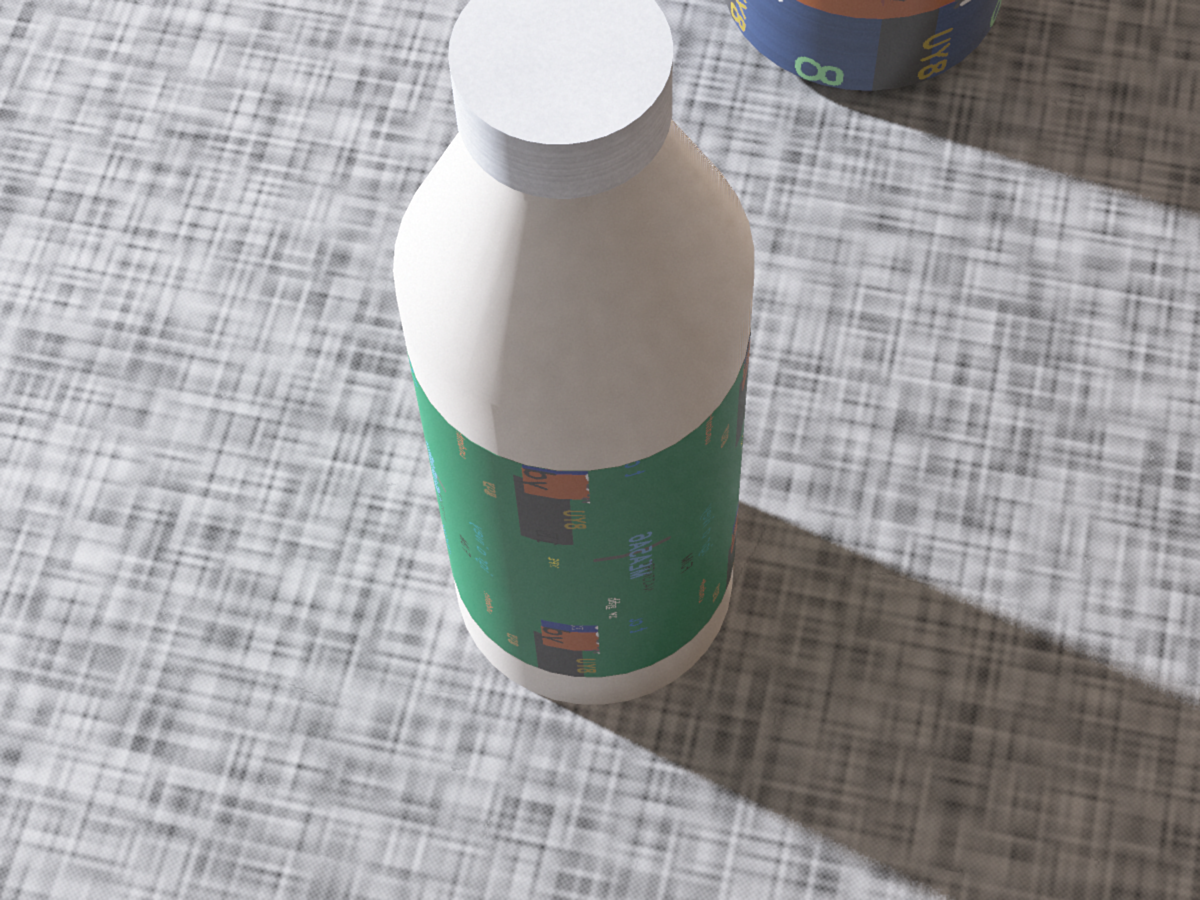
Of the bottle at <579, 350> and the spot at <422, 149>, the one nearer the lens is the bottle at <579, 350>.
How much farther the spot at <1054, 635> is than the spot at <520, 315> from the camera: 5 inches.
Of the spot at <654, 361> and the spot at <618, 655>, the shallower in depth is the spot at <654, 361>.
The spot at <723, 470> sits 15 inches from the camera.
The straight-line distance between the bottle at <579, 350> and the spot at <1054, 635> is 6 inches.
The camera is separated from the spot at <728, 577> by 17 inches.
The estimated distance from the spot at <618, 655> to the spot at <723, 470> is 2 inches.
